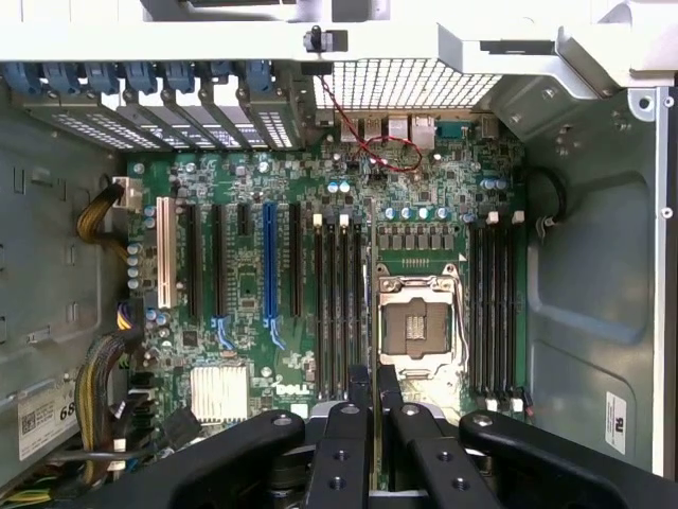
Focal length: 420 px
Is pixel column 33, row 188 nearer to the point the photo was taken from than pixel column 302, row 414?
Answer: yes
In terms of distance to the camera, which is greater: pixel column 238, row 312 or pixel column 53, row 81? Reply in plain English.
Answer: Pixel column 238, row 312 is the more distant one.
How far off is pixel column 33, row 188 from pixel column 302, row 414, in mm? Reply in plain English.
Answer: It comes to 244 millimeters.
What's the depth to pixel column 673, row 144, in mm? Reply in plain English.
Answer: Maybe 186 millimeters.
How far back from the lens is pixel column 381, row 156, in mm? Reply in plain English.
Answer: Close to 333 millimeters.
